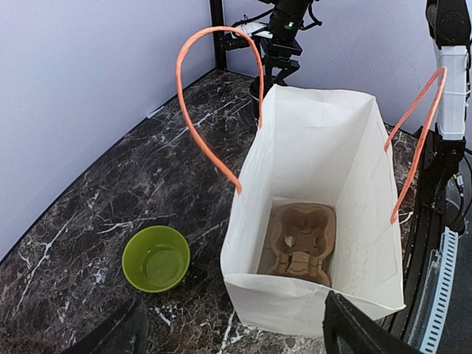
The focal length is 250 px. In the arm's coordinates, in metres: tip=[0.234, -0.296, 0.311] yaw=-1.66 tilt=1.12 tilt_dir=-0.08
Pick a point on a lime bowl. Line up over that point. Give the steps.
Lime bowl: at (156, 254)
Where the gripper would land: (242, 345)
Gap right in the image ≈ -0.143 m
Gap up in the image ≈ 0.147 m
Image right, in the arm's axes = (cos(yaw), sin(yaw)) = (cos(-1.66), sin(-1.66)) = (-0.089, -0.996)
Image up, in the arm's axes = (-sin(yaw), cos(yaw)) = (0.996, -0.089)
Move = gap right × image right + gap up × image up = -0.143 × (-0.089, -0.996) + 0.147 × (0.996, -0.089) = (0.159, 0.129) m
New position = tip + move = (0.234, -0.296) + (0.159, 0.129) = (0.393, -0.167) m
Distance to move = √(0.159² + 0.129²) = 0.205 m
Lined up before the move (within 0.02 m)? 0.205 ≥ 0.02, so no
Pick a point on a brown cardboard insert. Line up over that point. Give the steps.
Brown cardboard insert: at (302, 232)
Where the gripper would land: (242, 345)
Gap right in the image ≈ 0.110 m
Gap up in the image ≈ 0.182 m
Image right, in the arm's axes = (cos(yaw), sin(yaw)) = (cos(-1.66), sin(-1.66)) = (-0.089, -0.996)
Image up, in the arm's axes = (-sin(yaw), cos(yaw)) = (0.996, -0.089)
Move = gap right × image right + gap up × image up = 0.110 × (-0.089, -0.996) + 0.182 × (0.996, -0.089) = (0.171, -0.126) m
New position = tip + move = (0.234, -0.296) + (0.171, -0.126) = (0.405, -0.422) m
Distance to move = √(0.171² + (-0.126)²) = 0.212 m
Lined up before the move (within 0.02 m)? 0.212 ≥ 0.02, so no
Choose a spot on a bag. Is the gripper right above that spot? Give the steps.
Bag: at (320, 150)
Where the gripper would land: (242, 345)
Gap right in the image ≈ 0.109 m
Gap up in the image ≈ 0.208 m
Image right, in the arm's axes = (cos(yaw), sin(yaw)) = (cos(-1.66), sin(-1.66)) = (-0.089, -0.996)
Image up, in the arm's axes = (-sin(yaw), cos(yaw)) = (0.996, -0.089)
Move = gap right × image right + gap up × image up = 0.109 × (-0.089, -0.996) + 0.208 × (0.996, -0.089) = (0.197, -0.127) m
New position = tip + move = (0.234, -0.296) + (0.197, -0.127) = (0.431, -0.423) m
Distance to move = √(0.197² + (-0.127)²) = 0.234 m
Lined up (within 0.02 m)? 0.234 ≥ 0.02, so no
